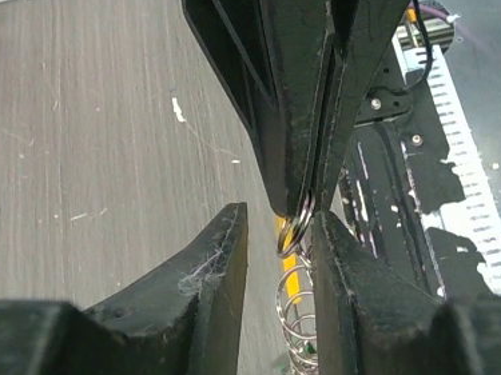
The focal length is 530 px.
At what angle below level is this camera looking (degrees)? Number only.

69

